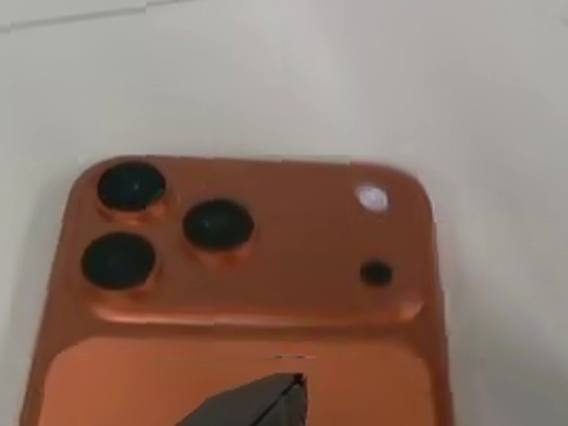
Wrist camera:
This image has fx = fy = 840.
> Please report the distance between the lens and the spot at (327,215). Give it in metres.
about 0.18 m
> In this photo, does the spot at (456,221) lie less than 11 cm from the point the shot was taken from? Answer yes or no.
no
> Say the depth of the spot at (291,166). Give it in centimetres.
about 18 cm
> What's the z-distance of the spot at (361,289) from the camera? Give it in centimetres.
about 16 cm
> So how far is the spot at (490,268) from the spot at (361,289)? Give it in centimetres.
about 4 cm
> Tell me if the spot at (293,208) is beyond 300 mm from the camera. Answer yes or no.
no
